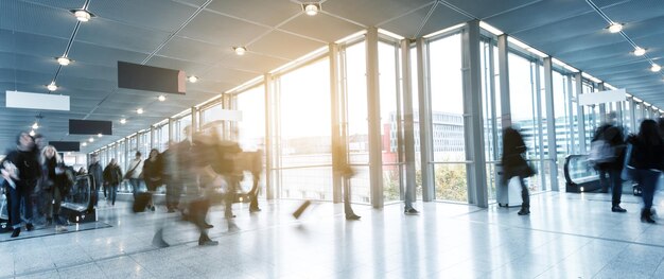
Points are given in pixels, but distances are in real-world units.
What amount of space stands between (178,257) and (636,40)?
10735 millimetres

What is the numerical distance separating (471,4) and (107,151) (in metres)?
34.9

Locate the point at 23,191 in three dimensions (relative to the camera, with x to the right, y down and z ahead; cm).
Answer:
(-464, 78, 522)

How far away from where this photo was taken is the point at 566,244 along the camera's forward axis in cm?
376

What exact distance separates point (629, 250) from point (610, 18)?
5.56 metres

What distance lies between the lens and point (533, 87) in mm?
9430

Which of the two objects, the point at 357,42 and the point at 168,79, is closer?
the point at 168,79

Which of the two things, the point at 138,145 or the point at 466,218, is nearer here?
the point at 466,218

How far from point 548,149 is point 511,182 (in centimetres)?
370

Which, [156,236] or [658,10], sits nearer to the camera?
[156,236]

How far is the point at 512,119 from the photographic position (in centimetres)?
784

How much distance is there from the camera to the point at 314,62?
950cm

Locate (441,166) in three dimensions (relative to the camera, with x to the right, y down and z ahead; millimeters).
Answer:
(2529, 611, 7996)

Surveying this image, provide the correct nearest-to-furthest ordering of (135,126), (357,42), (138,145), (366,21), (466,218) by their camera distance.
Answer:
(466,218)
(366,21)
(357,42)
(135,126)
(138,145)

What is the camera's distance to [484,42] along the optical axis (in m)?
8.02

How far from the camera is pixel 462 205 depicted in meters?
7.18

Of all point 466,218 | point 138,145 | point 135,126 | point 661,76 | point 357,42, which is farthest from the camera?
point 138,145

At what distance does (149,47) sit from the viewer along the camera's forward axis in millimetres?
7539

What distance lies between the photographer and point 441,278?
2.86 meters

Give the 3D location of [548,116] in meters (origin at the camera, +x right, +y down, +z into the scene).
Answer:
(5.87, -0.63, 9.39)

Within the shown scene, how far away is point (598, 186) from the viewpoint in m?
8.91

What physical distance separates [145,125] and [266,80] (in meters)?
11.9

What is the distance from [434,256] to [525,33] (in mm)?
6319
